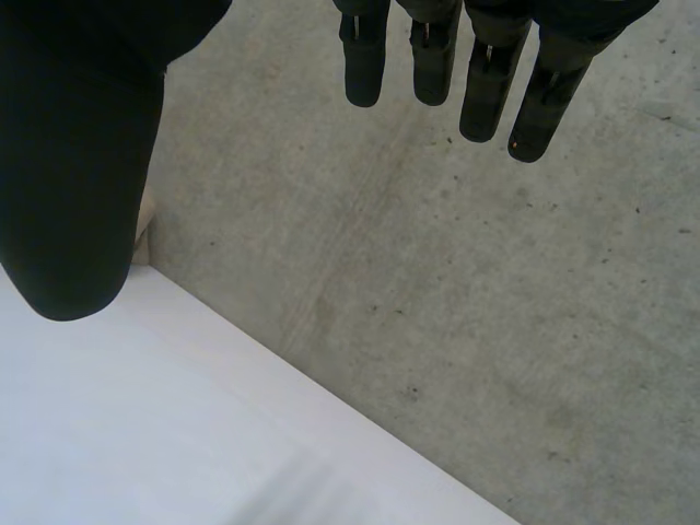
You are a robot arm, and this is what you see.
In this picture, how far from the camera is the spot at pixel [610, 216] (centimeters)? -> That's 56.5cm.
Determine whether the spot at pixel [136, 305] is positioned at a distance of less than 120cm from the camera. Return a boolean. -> true
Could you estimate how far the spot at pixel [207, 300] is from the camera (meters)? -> Roughly 0.761m.
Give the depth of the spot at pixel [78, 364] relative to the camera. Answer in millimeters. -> About 433mm from the camera.
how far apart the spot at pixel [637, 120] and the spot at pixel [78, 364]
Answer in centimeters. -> Close to 72.3cm.
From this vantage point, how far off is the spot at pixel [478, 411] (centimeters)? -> The spot at pixel [478, 411] sits about 61.3cm away.
